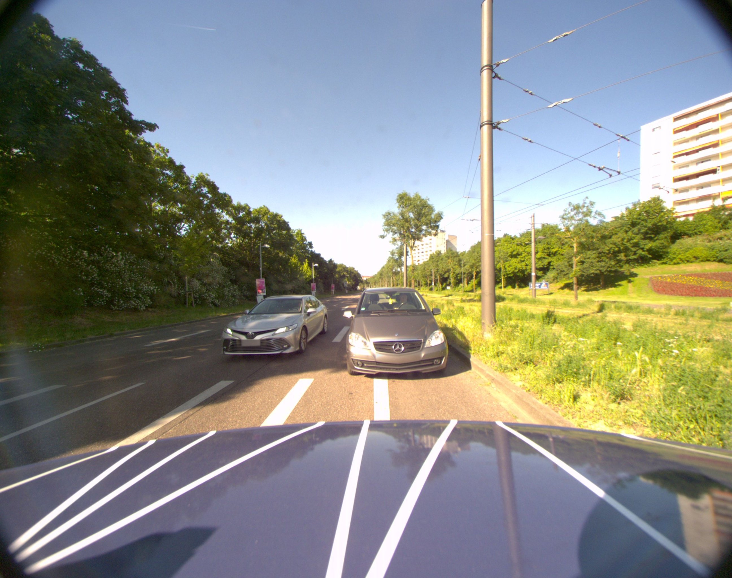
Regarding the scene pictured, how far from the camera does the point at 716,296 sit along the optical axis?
2487 centimetres

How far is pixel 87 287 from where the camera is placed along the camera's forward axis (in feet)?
44.2

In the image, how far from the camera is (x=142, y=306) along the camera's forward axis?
49.6 feet

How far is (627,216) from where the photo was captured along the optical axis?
36187 mm

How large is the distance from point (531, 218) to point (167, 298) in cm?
3051

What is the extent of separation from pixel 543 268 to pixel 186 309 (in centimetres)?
6009

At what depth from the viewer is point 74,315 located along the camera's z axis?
11735 millimetres

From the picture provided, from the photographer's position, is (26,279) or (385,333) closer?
(385,333)

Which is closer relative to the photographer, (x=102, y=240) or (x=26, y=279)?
(x=26, y=279)

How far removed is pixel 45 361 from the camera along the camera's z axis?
7.10 meters

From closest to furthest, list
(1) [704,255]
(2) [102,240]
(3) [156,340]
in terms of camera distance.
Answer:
(3) [156,340]
(2) [102,240]
(1) [704,255]

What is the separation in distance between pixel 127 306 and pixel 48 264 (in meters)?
3.51

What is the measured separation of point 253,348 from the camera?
554 centimetres

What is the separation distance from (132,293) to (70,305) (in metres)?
2.88

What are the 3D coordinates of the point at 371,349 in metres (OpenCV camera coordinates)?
(0.06, 0.92, 4.14)

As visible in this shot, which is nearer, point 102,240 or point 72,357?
point 72,357

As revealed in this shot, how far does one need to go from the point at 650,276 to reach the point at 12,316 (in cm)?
5640

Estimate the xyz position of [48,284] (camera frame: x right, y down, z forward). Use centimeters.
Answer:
(-1471, -34, 1184)

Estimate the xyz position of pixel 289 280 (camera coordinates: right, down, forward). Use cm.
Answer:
(-1234, -179, 4063)

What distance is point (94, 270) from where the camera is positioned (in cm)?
1386

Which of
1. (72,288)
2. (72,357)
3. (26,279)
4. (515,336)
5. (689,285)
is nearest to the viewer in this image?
(515,336)

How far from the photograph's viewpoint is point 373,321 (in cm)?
497

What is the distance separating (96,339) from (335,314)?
1116 cm
